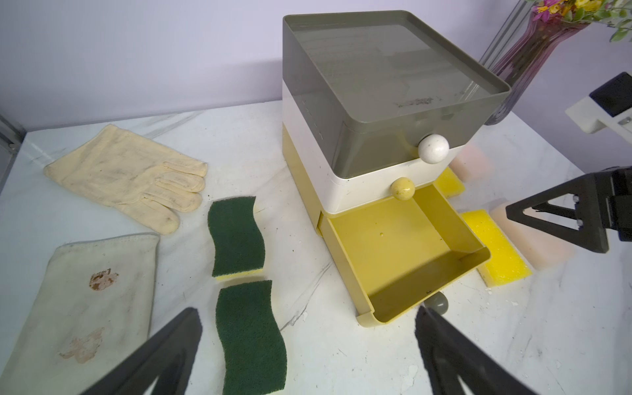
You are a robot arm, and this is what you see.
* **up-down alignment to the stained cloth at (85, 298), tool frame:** down 15 cm
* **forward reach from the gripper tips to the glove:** 29 cm
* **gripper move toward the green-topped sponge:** left 7 cm; down 17 cm; forward 10 cm
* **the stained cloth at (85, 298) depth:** 28 cm
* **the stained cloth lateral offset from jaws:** left 28 cm
